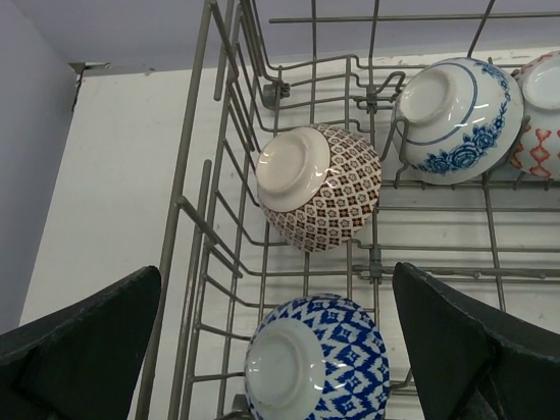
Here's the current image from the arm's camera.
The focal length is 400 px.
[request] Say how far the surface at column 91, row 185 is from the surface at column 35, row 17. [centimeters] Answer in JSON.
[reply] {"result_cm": 20.7}
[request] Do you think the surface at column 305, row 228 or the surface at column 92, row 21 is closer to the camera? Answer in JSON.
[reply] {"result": "surface at column 305, row 228"}
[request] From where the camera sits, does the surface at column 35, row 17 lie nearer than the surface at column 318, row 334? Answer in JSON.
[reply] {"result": false}
